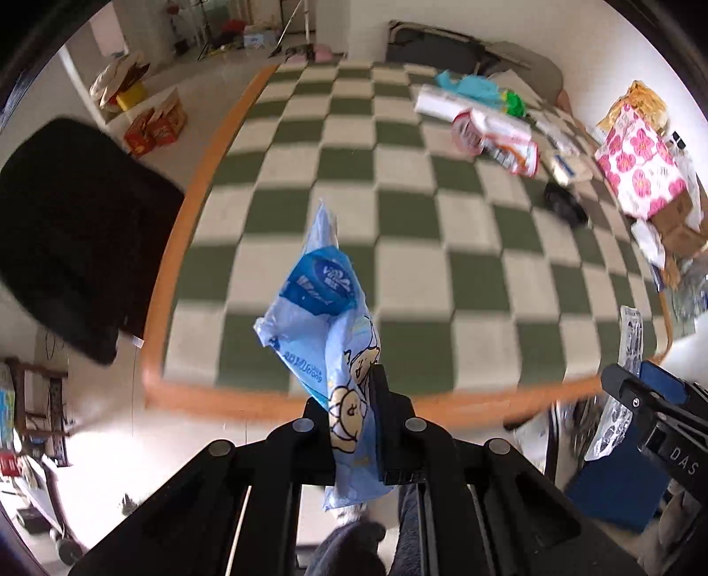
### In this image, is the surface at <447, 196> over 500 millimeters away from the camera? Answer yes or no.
no

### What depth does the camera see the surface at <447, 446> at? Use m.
0.071 meters

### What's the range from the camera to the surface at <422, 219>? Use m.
0.315 meters

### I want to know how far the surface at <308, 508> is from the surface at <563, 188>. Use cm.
115.0 centimeters

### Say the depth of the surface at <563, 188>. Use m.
0.345 meters

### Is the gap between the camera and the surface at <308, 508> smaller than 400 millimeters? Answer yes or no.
no

